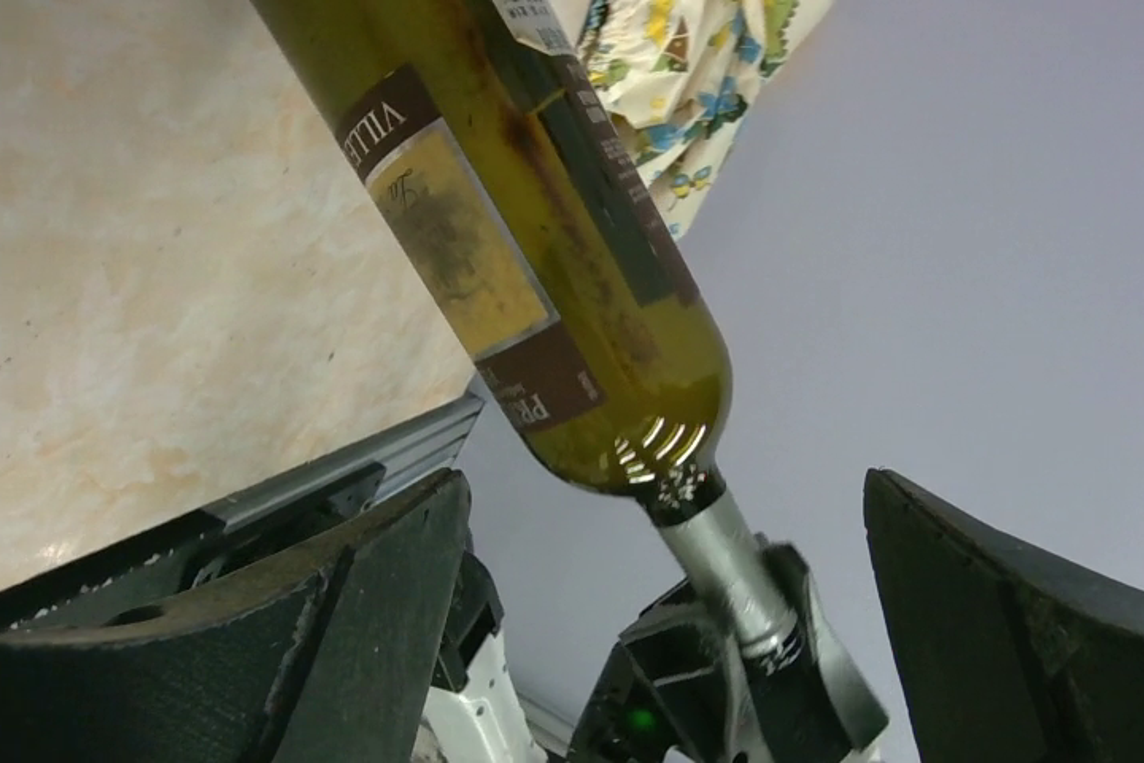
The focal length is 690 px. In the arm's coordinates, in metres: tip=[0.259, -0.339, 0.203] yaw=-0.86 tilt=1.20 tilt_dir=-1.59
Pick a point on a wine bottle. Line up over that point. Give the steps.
Wine bottle: pixel (445, 83)
Going straight down, the gripper lands: left of the picture
Gap right in the picture ≈ 0.058 m
Gap up in the picture ≈ -0.021 m
Picture right, in the arm's axes = (cos(yaw), sin(yaw)) = (cos(-0.86), sin(-0.86)) = (0.652, -0.758)
Picture up, in the arm's axes = (-sin(yaw), cos(yaw)) = (0.758, 0.652)
Move = gap right * picture right + gap up * picture up = 0.058 * (0.652, -0.758) + (-0.021) * (0.758, 0.652) = (0.022, -0.058) m
Target = tip + move = (0.259, -0.339) + (0.022, -0.058) = (0.281, -0.397) m
Length of the move = sqrt(0.022^2 + (-0.058)^2) = 0.062 m
Lined up already (within 0.02 m)? 0.062 >= 0.02, so no
